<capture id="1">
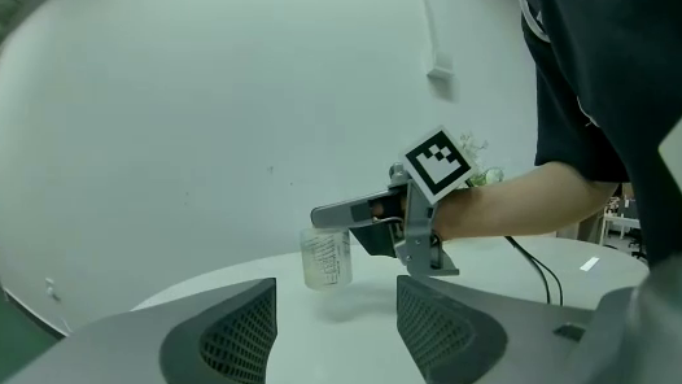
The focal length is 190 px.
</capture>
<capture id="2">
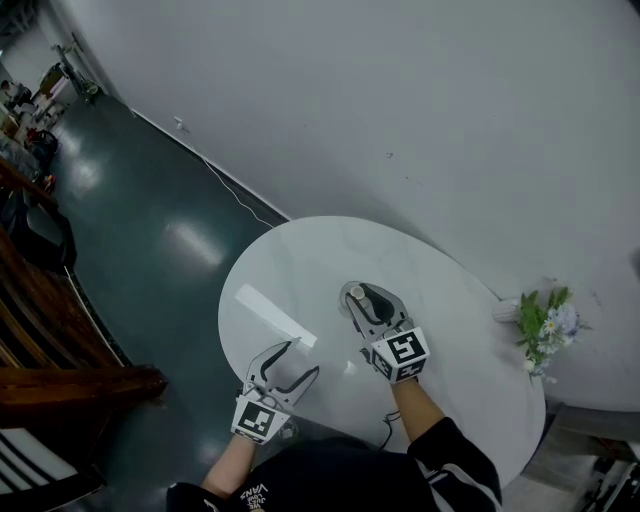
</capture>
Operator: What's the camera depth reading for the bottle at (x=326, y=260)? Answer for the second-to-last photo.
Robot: 226 mm
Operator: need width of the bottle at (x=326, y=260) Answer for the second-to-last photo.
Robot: 62 mm
